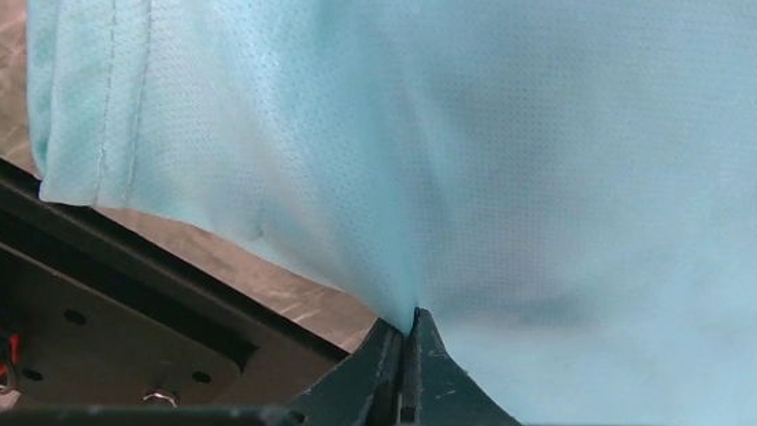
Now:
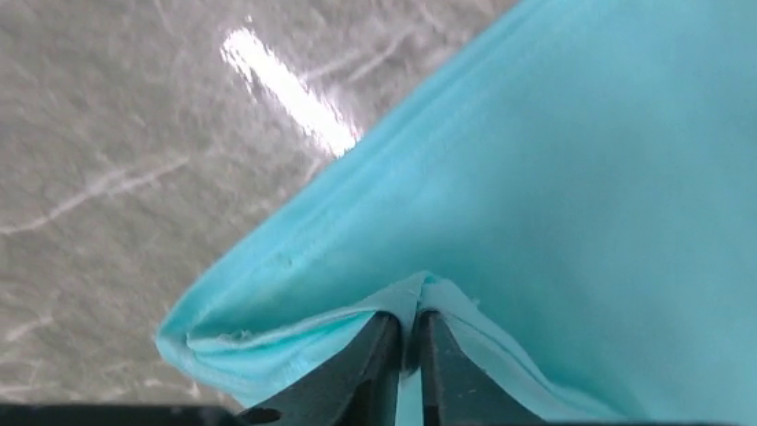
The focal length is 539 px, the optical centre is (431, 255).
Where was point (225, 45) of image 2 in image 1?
out of view
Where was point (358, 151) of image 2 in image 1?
out of view
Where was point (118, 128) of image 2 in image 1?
out of view
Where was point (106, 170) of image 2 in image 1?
out of view
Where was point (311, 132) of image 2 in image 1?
out of view
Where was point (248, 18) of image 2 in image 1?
out of view
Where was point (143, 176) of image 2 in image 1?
out of view
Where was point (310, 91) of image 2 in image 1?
out of view
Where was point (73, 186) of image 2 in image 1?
out of view
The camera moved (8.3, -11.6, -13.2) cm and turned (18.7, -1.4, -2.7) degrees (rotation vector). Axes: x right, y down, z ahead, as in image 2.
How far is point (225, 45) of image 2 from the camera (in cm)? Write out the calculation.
Same point in image 1: out of view, so can't triangulate
Depth by eye ≈ 17.3 cm
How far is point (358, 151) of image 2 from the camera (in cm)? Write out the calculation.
Same point in image 1: out of view, so can't triangulate
Depth by eye ≈ 18.3 cm
